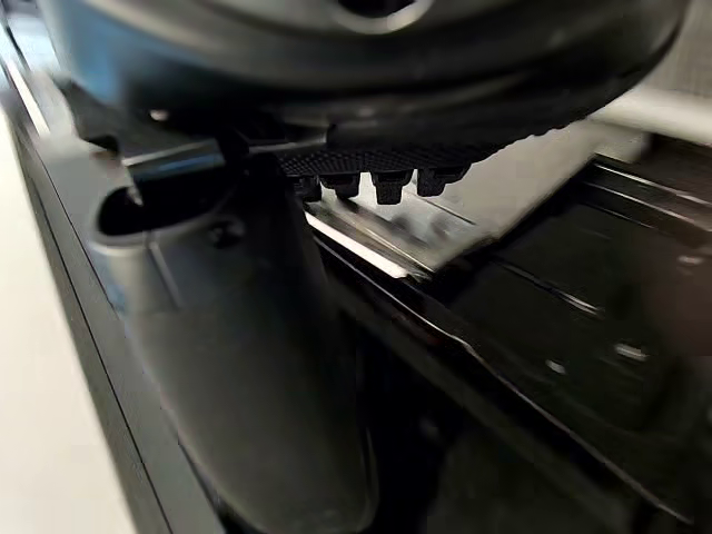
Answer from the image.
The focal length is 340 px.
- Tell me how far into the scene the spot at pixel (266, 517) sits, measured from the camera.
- The spot at pixel (266, 517) sits about 2.7 inches away.
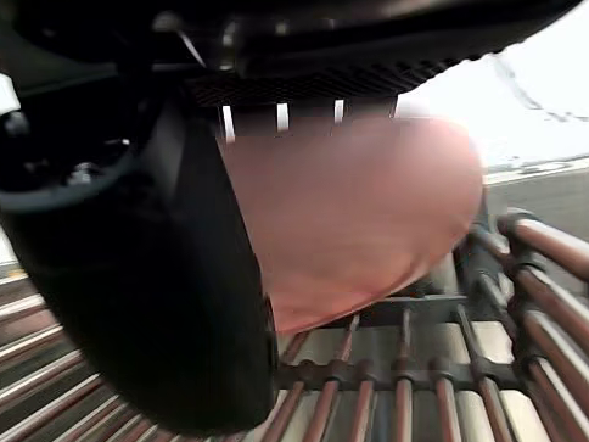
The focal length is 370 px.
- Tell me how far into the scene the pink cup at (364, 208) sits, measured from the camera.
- The pink cup at (364, 208) sits about 4.5 inches away.
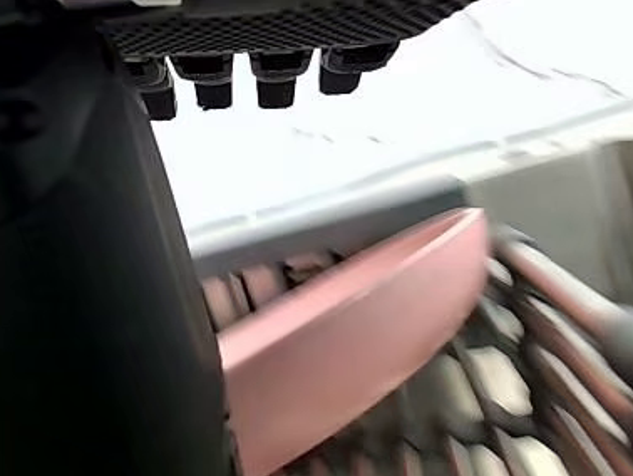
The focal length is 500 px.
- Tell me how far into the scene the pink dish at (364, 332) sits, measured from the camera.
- The pink dish at (364, 332) sits about 5.6 inches away.
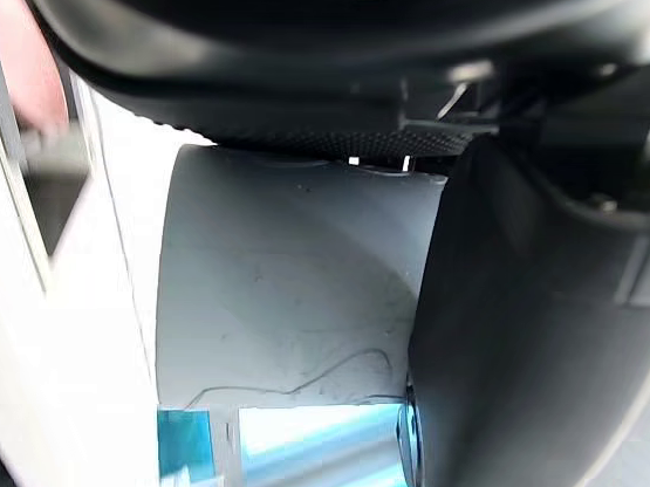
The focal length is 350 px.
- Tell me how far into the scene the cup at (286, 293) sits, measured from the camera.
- The cup at (286, 293) sits about 3.0 inches away.
